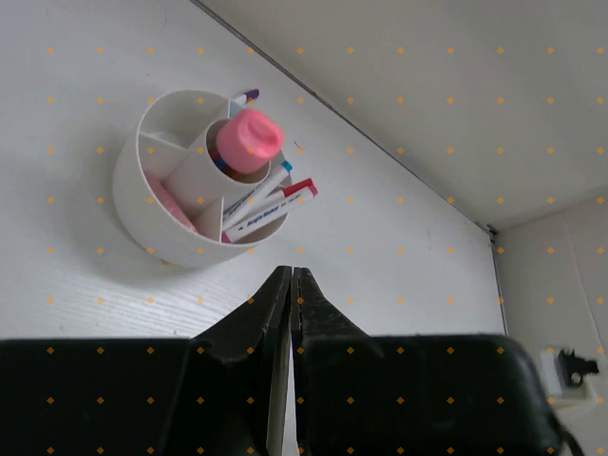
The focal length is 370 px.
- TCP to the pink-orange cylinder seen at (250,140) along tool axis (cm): 15
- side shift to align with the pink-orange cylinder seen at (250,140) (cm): 4 to the left
